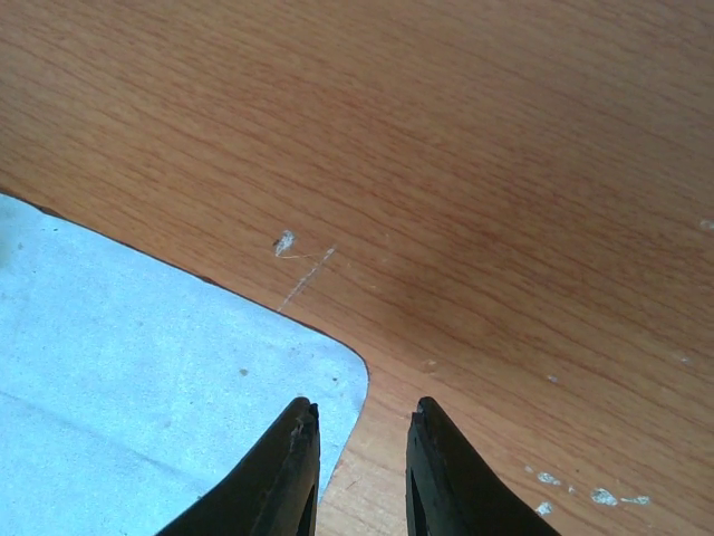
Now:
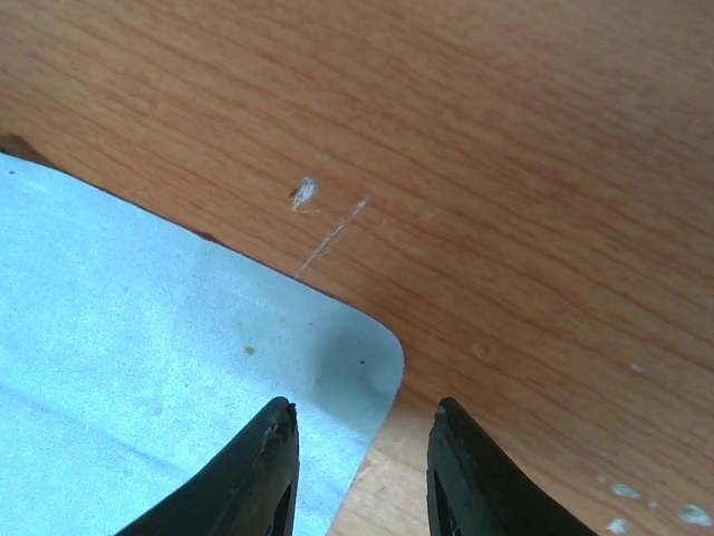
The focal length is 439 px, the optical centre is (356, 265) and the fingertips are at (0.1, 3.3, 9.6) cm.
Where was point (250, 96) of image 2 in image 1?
[241, 167]
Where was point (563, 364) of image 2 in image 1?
[494, 376]
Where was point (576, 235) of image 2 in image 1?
[499, 273]
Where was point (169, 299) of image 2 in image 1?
[176, 331]
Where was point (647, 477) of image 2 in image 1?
[564, 466]
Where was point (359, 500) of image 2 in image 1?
[335, 494]
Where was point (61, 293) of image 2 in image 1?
[87, 328]
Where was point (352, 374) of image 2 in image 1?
[327, 389]
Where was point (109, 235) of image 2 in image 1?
[127, 279]
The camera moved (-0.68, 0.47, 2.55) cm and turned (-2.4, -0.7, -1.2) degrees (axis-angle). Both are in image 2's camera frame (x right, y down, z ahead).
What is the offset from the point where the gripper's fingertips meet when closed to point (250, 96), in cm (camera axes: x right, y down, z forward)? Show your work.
In image 1: (241, 167)
Lens distortion: small
Corrected for the turn = (241, 167) rotated by (2.4, 0.7, 1.2) degrees = (248, 145)
Shift in y = 145 - 96 = 49 px
Pixels from centre = 145 - 265 = -120 px
Depth = (focal length * move down - pixels from centre * move ahead) / shift = (439 * 0.47 - (-120) * 2.55) / 49 = (206.33 - (-306)) / 49 = 512.33 / 49 = 10.5 cm
Right of the camera = (x - centre x) * depth / focal length = (250 - 356) * 10.5 / 439 = -2.5 cm
Down from the camera = (y - centre y) * depth / focal length = (96 - 265) * 10.5 / 439 = -4.0 cm
From the fingertips = (right, down, depth) - fingertips = (-2.5, -4.0, 10.5) - (0.1, 3.3, 9.6) = (-2.6, -7.3, 0.9) cm
Between the fingers? no
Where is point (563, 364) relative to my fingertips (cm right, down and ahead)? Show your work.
In image 1: (494, 376)
Lens distortion: small
Corrected for the turn = (494, 376) rotated by (2.4, 0.7, 1.2) degrees = (496, 360)
Shift in x = 496 - 563 = -67 px
Pixels from centre = 496 - 356 = 140 px
Depth = (focal length * move right - pixels from centre * move ahead) / shift = (439 * (-0.68) - 140 * 2.55) / (-67) = (-298.52 - 357) / (-67) = -655.52 / (-67) = 9.8 cm
Right of the camera = (x - centre x) * depth / focal length = (563 - 356) * 9.8 / 439 = 4.6 cm
Down from the camera = (y - centre y) * depth / focal length = (364 - 265) * 9.8 / 439 = 2.2 cm
From the fingertips = (right, down, depth) - fingertips = (4.6, 2.2, 9.8) - (0.1, 3.3, 9.6) = (4.5, -1.1, 0.2) cm
Between the fingers? maybe
